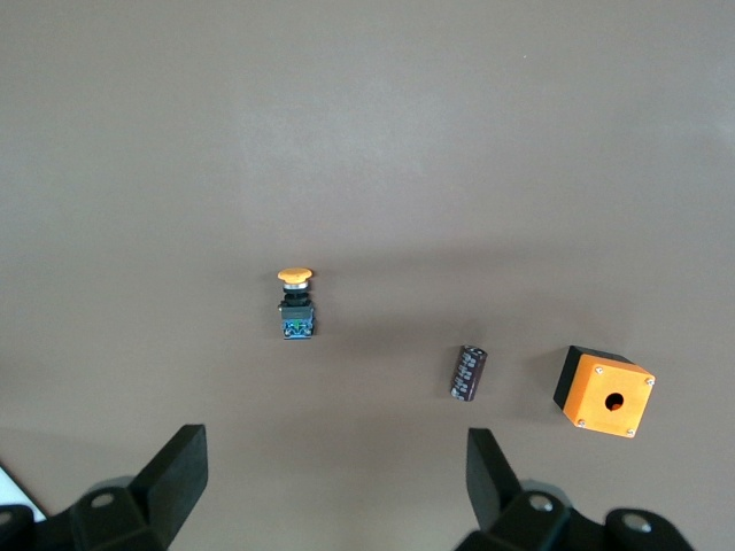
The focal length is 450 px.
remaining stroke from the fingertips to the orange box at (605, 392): 31.6 centimeters
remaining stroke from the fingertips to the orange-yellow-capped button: 35.2 centimeters
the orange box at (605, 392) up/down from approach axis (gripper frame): 10.6 centimeters down
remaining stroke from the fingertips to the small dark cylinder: 35.1 centimeters
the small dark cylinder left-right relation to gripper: right
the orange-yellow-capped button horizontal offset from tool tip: 7.2 centimeters to the left
